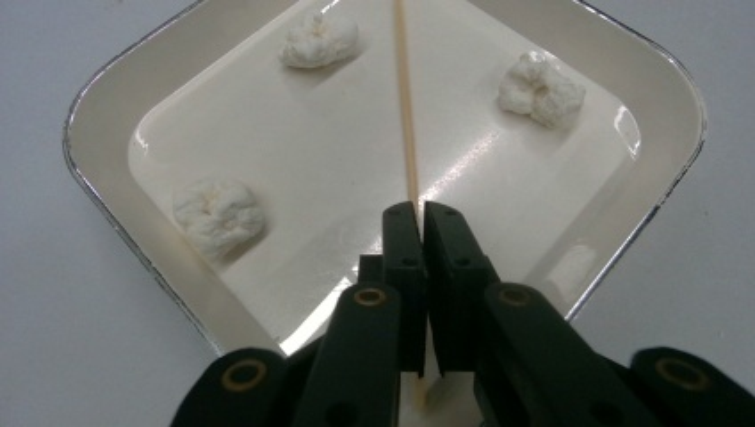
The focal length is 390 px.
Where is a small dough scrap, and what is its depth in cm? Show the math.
Pixel: (218, 216)
Endpoints: (185, 234), (249, 193)
Size in the image = √((249 - 185)² + (234 - 193)²) = 76 px
Physical size ≈ 2.1 cm
Depth = focal length · physical size / size in the image = 390 · 2.1 / 76 = 10.8 cm
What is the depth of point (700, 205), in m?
0.12
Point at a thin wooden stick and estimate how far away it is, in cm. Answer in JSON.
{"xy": [399, 25], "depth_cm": 14.6}
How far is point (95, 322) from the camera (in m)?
0.11
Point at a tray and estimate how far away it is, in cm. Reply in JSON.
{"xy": [194, 111], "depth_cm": 13.5}
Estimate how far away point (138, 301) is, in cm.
11.4
